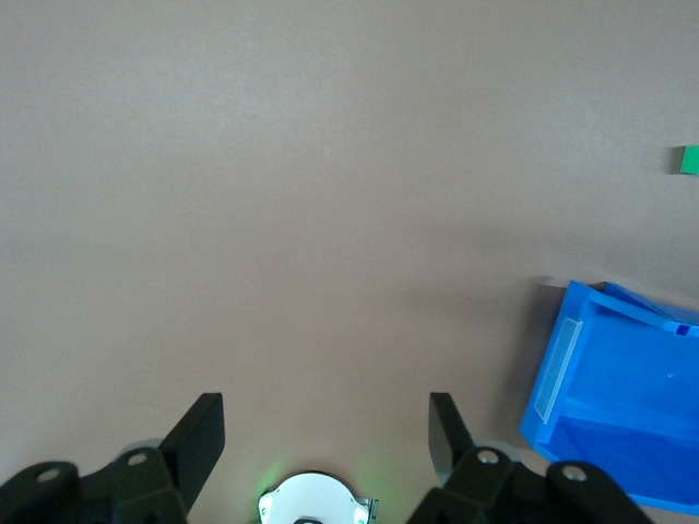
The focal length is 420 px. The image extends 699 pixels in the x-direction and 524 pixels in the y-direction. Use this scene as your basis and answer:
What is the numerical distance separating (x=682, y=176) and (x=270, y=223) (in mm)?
565

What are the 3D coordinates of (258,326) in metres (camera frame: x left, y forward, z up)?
(0.146, 0.652, -0.093)

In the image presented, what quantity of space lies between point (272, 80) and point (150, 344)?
444 mm

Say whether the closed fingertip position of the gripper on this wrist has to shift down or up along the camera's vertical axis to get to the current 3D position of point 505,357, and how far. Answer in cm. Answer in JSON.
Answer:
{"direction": "down", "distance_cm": 7.5}

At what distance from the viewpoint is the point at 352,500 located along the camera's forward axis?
0.707 metres

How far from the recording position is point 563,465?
105 millimetres

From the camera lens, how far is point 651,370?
24.74 inches

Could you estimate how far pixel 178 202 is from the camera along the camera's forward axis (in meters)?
0.612

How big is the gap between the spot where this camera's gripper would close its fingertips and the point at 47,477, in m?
0.091

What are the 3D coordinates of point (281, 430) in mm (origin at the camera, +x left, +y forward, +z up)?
(118, 694, -270)

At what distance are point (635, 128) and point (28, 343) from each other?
0.959m

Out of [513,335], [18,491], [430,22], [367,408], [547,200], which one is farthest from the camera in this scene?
[367,408]

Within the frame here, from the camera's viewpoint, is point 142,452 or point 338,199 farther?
point 338,199

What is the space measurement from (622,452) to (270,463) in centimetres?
54.1

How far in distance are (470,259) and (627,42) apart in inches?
13.16

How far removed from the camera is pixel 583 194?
0.575 meters

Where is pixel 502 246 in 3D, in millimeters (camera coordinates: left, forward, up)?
(-213, 599, 29)

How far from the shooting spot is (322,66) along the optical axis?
556mm

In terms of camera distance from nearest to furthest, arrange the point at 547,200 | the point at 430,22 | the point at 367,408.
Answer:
1. the point at 430,22
2. the point at 547,200
3. the point at 367,408

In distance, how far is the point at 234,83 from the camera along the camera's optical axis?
0.568 meters

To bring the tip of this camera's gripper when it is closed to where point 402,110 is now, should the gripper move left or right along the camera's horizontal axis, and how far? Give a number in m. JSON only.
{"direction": "right", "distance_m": 0.076}

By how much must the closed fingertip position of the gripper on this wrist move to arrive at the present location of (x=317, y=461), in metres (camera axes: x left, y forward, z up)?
(0.049, 0.540, -0.263)

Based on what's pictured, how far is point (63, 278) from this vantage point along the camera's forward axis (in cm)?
65.2

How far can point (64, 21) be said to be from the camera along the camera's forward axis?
56.3cm

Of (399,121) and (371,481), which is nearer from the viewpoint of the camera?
(399,121)

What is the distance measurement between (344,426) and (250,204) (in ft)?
1.249

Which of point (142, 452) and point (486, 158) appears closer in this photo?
point (142, 452)
